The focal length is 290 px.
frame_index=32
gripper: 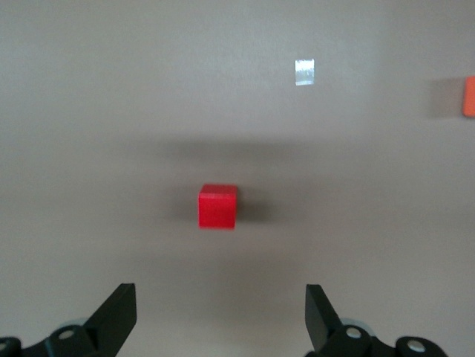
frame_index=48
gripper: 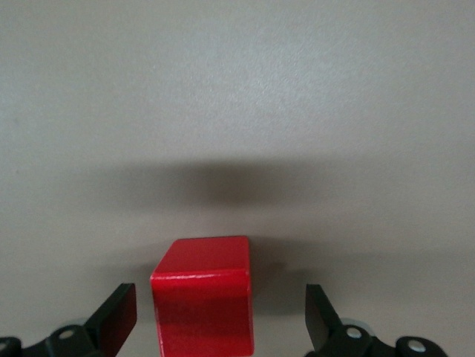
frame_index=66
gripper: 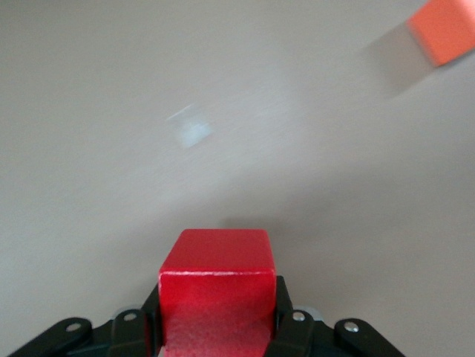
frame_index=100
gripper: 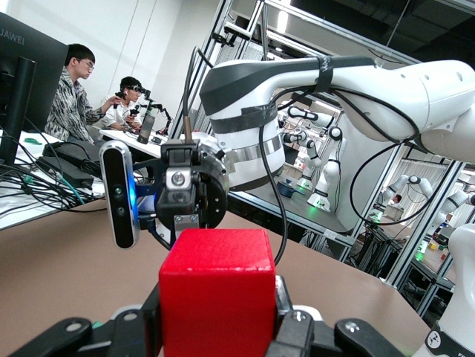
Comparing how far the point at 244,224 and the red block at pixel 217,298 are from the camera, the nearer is the red block at pixel 217,298.
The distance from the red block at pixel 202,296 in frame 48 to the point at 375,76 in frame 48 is 14 cm.
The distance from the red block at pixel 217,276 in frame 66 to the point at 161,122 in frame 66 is 15 cm.
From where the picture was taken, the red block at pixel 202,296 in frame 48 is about 13 cm away.
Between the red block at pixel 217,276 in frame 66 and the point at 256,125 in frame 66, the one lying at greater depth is the point at 256,125 in frame 66.
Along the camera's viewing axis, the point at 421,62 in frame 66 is 24 cm out.
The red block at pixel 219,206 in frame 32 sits 36 cm from the camera.
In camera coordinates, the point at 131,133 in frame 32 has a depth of 39 cm.
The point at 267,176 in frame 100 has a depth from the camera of 43 cm.
